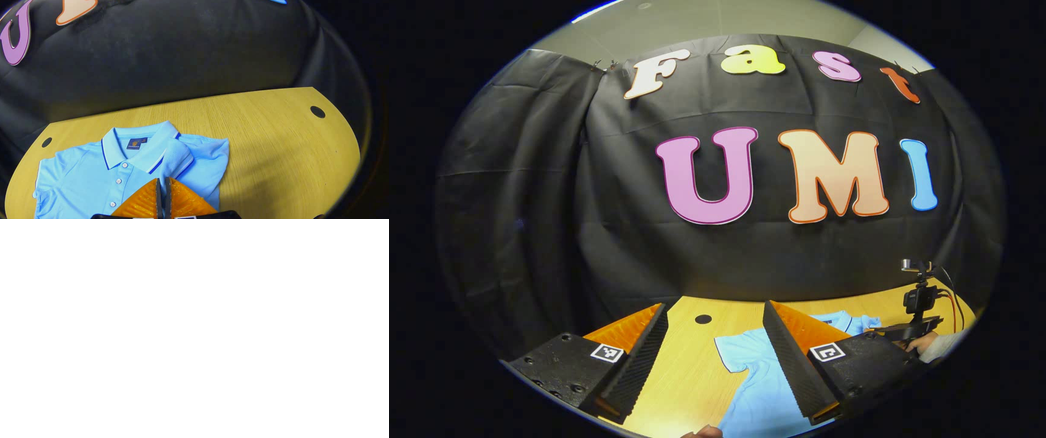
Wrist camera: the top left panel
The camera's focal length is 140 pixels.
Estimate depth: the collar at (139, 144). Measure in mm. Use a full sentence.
Relative to the camera, the collar at (139, 144) sits at a depth of 245 mm.
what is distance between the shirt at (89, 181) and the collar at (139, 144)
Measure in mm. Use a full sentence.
The actual distance between the shirt at (89, 181) and the collar at (139, 144) is close to 131 mm.
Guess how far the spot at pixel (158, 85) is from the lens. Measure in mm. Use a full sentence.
The spot at pixel (158, 85) is at a depth of 323 mm.
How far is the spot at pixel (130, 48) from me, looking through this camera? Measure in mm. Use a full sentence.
The spot at pixel (130, 48) appears at a camera distance of 246 mm.
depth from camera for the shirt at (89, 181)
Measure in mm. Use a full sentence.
Relative to the camera, the shirt at (89, 181) sits at a depth of 154 mm.
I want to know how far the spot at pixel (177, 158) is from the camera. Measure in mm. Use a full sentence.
The spot at pixel (177, 158) lies at roughly 171 mm from the camera.
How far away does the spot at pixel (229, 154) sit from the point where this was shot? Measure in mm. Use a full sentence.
Along the camera's viewing axis, the spot at pixel (229, 154) is 213 mm out.
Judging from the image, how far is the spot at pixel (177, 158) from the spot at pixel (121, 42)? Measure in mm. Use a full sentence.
A string stretched from the spot at pixel (177, 158) to the spot at pixel (121, 42) would measure 280 mm.
